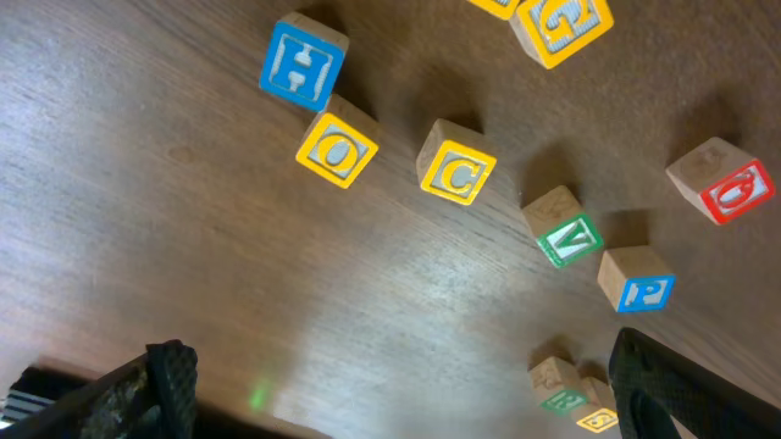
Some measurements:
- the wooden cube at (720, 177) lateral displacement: Right 0.173 metres
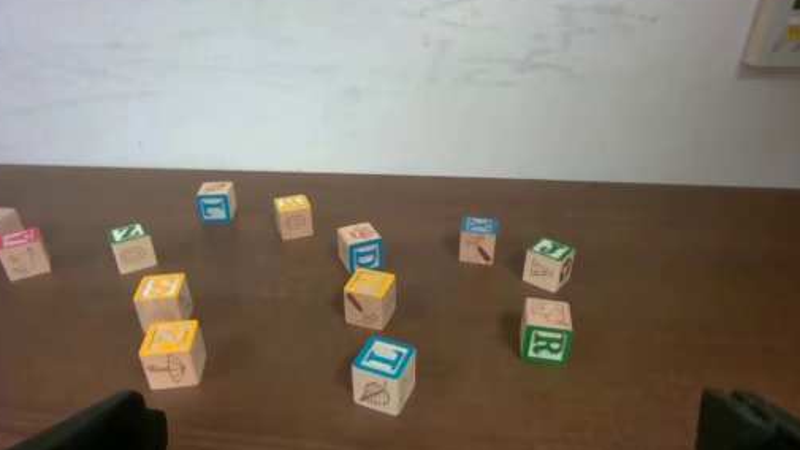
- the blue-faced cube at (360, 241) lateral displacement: Left 0.038 metres
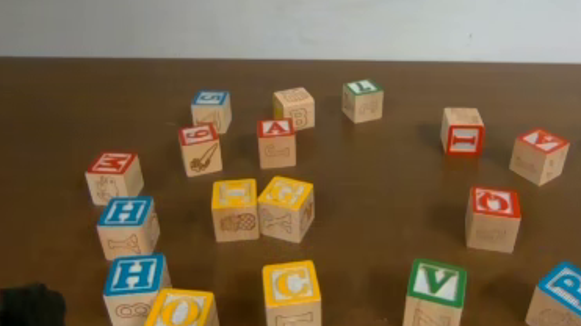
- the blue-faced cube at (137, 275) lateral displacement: Left 0.101 metres
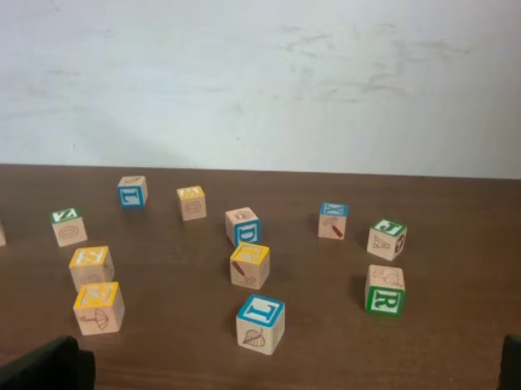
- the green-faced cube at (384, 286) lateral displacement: Right 0.093 metres
